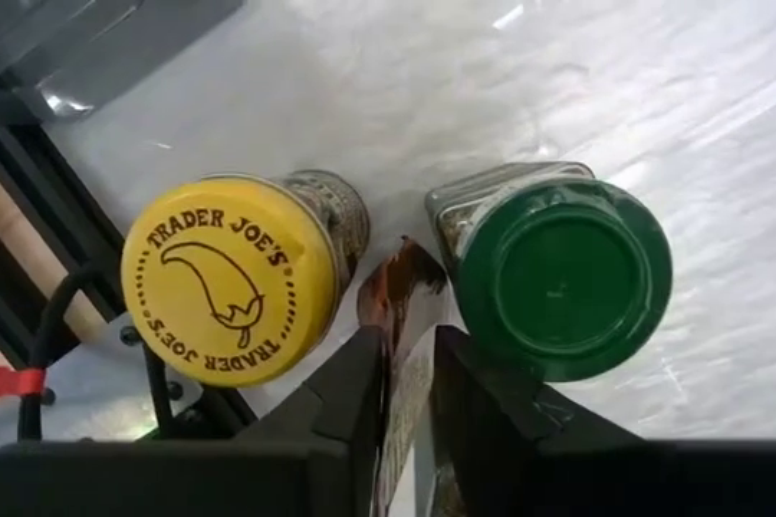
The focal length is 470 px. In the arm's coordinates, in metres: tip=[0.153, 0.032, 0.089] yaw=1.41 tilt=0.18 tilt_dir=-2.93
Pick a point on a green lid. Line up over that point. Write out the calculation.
Green lid: at (565, 270)
Where the gripper would land: (405, 265)
Offset right in the image: about 0.032 m
Offset up in the image: about 0.019 m
Image right, in the arm's axes = (cos(yaw), sin(yaw)) = (cos(1.41), sin(1.41)) = (0.160, 0.987)
Image up, in the arm's axes = (-sin(yaw), cos(yaw)) = (-0.987, 0.160)
Move = offset right * image right + offset up * image up = 0.032 * (0.160, 0.987) + 0.019 * (-0.987, 0.160) = (-0.014, 0.035) m
Target = tip + move = (0.153, 0.032) + (-0.014, 0.035) = (0.139, 0.067) m
Length of the move = sqrt((-0.014)^2 + 0.035^2) = 0.038 m
Lined up before moving (within 0.02 m)? 0.038 >= 0.02, so no
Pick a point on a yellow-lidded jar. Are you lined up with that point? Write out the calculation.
Yellow-lidded jar: at (239, 260)
Where the gripper would land: (405, 265)
Offset right in the image: about -0.037 m
Offset up in the image: about 0.021 m
Image right, in the arm's axes = (cos(yaw), sin(yaw)) = (cos(1.41), sin(1.41)) = (0.160, 0.987)
Image up, in the arm's axes = (-sin(yaw), cos(yaw)) = (-0.987, 0.160)
Move = offset right * image right + offset up * image up = -0.037 * (0.160, 0.987) + 0.021 * (-0.987, 0.160) = (-0.027, -0.033) m
Target = tip + move = (0.153, 0.032) + (-0.027, -0.033) = (0.126, -0.001) m
Length of the move = sqrt((-0.027)^2 + (-0.033)^2) = 0.043 m
Lined up (within 0.02 m)? 0.043 >= 0.02, so no
